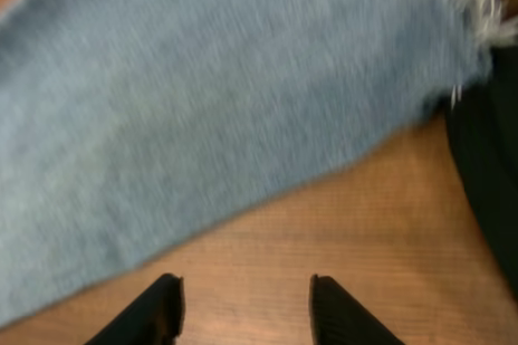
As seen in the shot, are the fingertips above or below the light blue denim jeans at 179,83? below
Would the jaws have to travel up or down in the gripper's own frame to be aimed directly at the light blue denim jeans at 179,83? up
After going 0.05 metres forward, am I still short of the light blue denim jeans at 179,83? yep
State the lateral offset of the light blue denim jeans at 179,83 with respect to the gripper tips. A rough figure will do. left 0.03 metres
